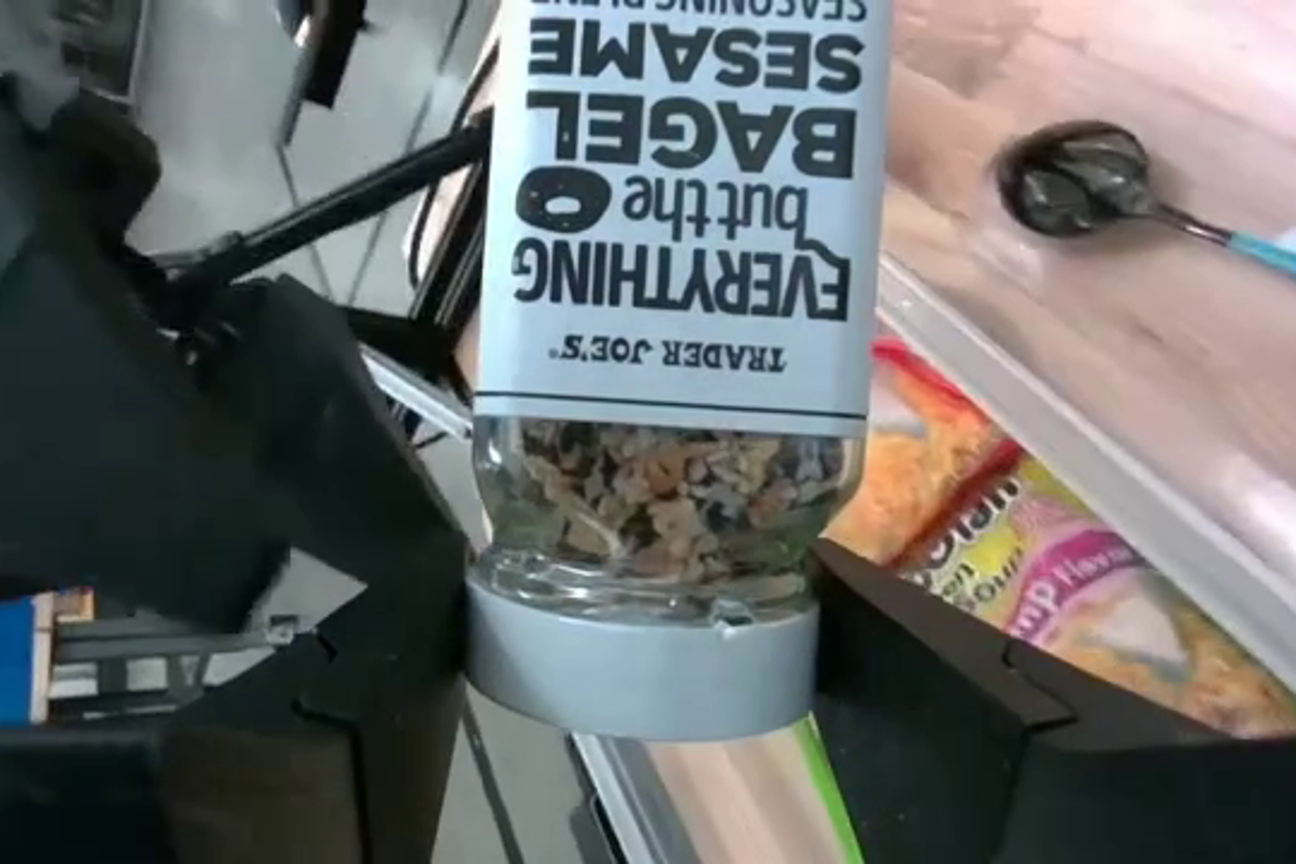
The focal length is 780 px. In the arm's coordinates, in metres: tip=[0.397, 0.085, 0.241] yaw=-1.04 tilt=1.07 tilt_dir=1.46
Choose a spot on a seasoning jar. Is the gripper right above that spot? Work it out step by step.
Seasoning jar: pixel (670, 361)
Going straight down, the gripper lands at: (1143, 578)
Error right in the picture ~ 0.027 m (as if seen from straight overhead; perspective puts the point's pixel left of the landing spot)
Error up in the picture ~ 0.020 m
Picture right, in the arm's axes = (cos(yaw), sin(yaw)) = (cos(-1.04), sin(-1.04)) = (0.506, -0.862)
Picture up, in the arm's axes = (-sin(yaw), cos(yaw)) = (0.862, 0.506)
Move = error right * picture right + error up * picture up = 0.027 * (0.506, -0.862) + 0.020 * (0.862, 0.506) = (0.031, -0.013) m
Target = tip + move = (0.397, 0.085) + (0.031, -0.013) = (0.428, 0.072) m
Length of the move = sqrt(0.031**2 + (-0.013)**2) = 0.034 m
Lined up (within 0.02 m)? 0.034 >= 0.02, so no
